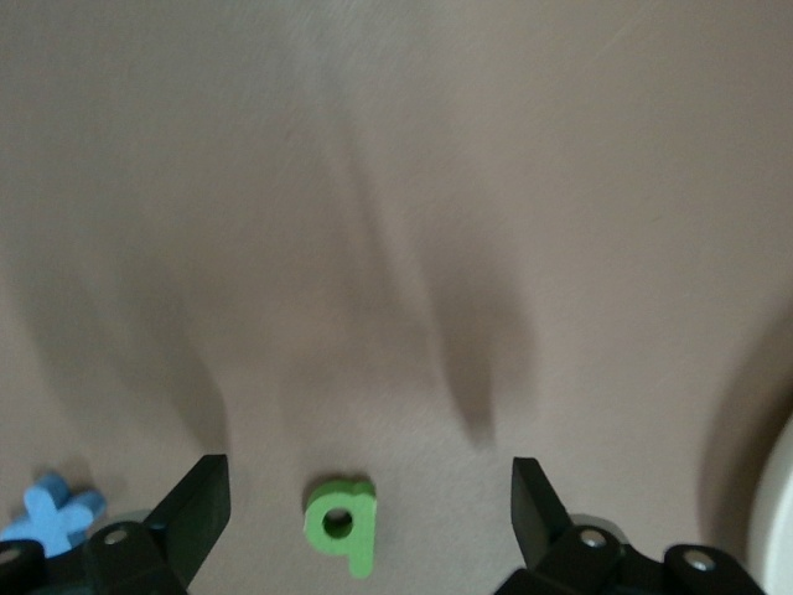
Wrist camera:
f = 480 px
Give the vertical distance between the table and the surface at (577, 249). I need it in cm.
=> 0.0
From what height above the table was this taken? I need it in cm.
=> 15.3
